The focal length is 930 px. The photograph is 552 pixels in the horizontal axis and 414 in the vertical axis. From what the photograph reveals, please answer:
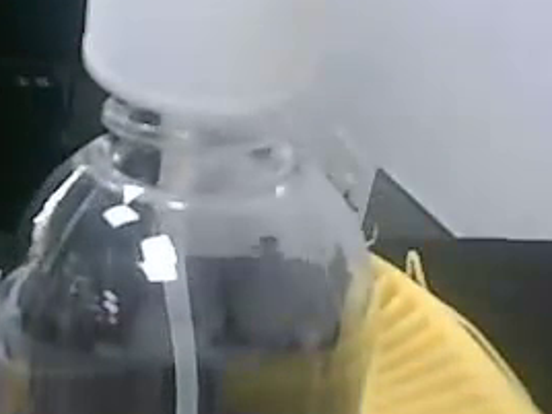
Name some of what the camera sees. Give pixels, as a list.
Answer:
- clear plastic bottle (178, 262)

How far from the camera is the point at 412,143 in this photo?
4.513 ft

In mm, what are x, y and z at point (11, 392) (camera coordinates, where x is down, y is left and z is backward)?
(20, 29, -102)

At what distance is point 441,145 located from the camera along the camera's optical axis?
4.288ft

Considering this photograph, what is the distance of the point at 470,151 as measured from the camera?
1241 mm

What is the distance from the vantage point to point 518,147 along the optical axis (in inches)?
45.10

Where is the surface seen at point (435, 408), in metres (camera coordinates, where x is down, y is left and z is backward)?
(0.020, -0.016, -0.100)

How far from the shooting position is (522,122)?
1.141 meters

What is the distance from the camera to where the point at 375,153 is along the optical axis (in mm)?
1488

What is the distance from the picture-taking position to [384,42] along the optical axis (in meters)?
1.456

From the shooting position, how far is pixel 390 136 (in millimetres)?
1445
